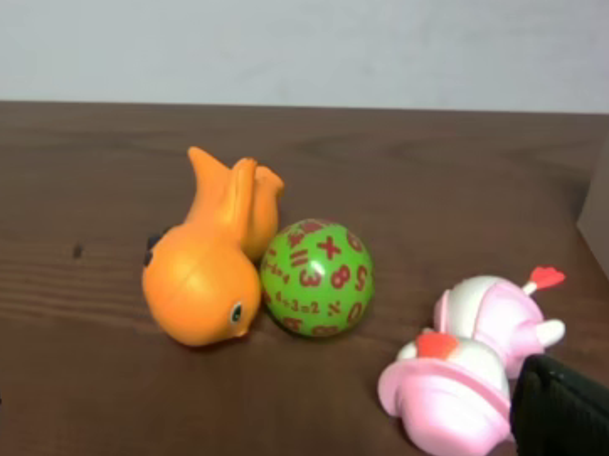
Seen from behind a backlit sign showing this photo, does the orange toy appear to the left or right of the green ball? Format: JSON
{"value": "right"}
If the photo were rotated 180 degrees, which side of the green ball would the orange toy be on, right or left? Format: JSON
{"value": "right"}
